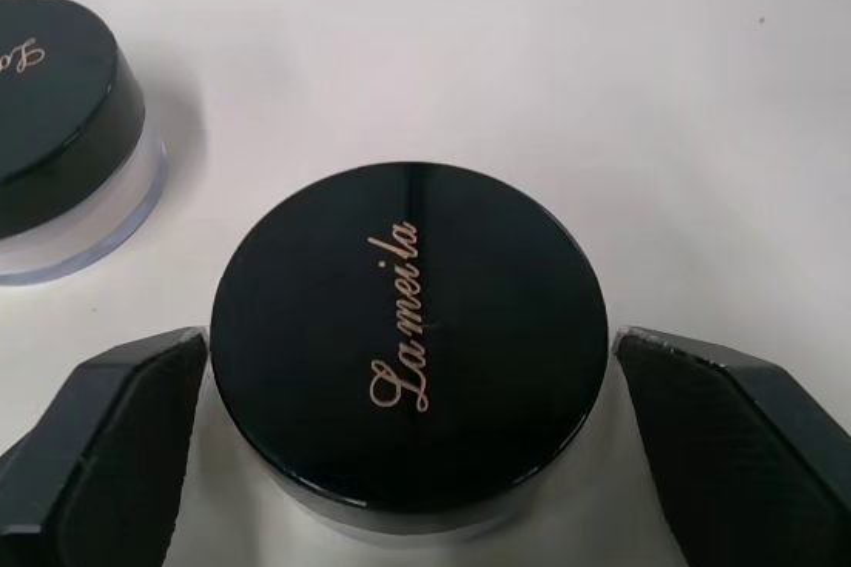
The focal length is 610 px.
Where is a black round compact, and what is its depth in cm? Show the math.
Position in the image: (410, 325)
Edge pixels: (263, 219), (549, 463)
Size in the image = √((549 − 263)² + (463 − 219)²) = 376 px
Real size ≈ 5.1 cm
Distance = focal length × real size / size in the image = 610 × 5.1 / 376 = 8.3 cm
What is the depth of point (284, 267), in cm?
8.6
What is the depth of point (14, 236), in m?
0.105
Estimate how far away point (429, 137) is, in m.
0.131
